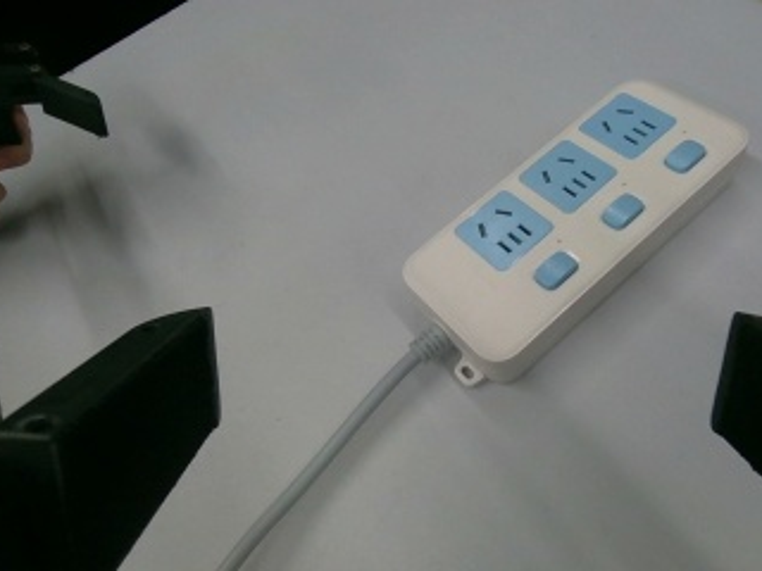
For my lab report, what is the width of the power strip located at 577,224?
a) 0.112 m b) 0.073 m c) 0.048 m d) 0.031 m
b)
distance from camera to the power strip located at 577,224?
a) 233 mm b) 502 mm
a)
